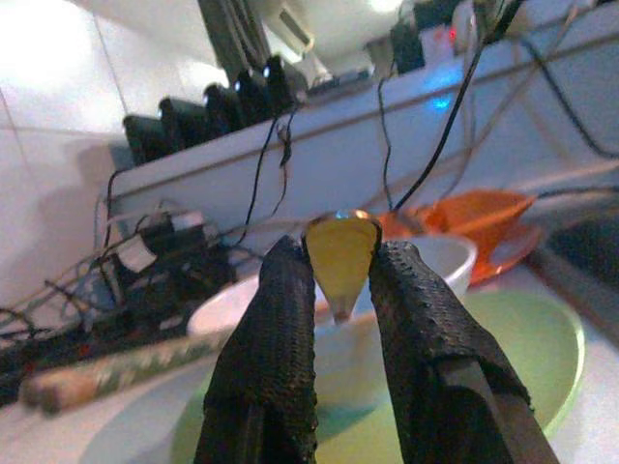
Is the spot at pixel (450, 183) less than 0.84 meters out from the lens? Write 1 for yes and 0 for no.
1
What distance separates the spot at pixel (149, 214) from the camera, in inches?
It's roughly 26.8 inches from the lens.
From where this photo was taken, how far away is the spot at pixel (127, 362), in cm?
9.9 centimeters from the camera.
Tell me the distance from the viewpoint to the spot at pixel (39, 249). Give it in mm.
Depth: 585 millimeters.
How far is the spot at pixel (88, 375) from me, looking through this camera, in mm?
Roughly 88 millimeters from the viewpoint.
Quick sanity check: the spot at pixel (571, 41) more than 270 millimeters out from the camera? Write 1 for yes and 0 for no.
1
